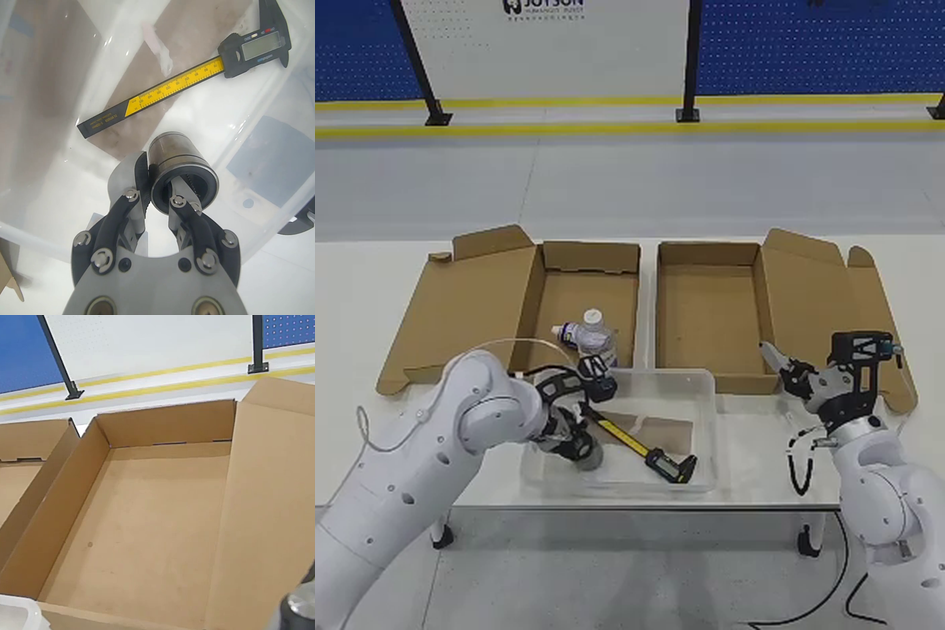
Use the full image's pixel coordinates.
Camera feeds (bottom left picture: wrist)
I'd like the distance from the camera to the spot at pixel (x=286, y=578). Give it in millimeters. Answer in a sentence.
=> The camera is separated from the spot at pixel (x=286, y=578) by 251 mm.
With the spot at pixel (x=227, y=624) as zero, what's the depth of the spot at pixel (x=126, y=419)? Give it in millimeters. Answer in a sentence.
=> The range offset of the spot at pixel (x=126, y=419) beyond the spot at pixel (x=227, y=624) is 276 mm.
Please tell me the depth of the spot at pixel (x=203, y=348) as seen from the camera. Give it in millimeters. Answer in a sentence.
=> Measured from the camera, the spot at pixel (x=203, y=348) is 2395 mm away.
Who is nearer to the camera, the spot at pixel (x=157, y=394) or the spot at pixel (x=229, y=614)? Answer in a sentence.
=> Of the two, the spot at pixel (x=157, y=394) and the spot at pixel (x=229, y=614), the one nearest the camera is the spot at pixel (x=229, y=614).
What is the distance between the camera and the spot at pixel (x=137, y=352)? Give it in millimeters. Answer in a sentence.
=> The spot at pixel (x=137, y=352) is at a depth of 2511 mm.
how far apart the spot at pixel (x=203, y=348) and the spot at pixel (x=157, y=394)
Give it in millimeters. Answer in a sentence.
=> distance from the spot at pixel (x=203, y=348) to the spot at pixel (x=157, y=394) is roughly 445 mm
